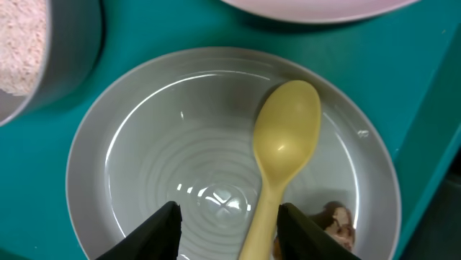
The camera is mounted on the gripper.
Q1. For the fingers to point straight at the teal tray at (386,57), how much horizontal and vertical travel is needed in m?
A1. 0.081 m to the right, 0.055 m up

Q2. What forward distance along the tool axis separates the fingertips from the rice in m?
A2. 0.069 m

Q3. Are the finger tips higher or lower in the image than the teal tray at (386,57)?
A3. lower

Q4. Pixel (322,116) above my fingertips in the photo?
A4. yes

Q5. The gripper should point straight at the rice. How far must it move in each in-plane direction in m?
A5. 0.113 m to the left, 0.076 m up

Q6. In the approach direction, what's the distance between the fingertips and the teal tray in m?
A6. 0.053 m

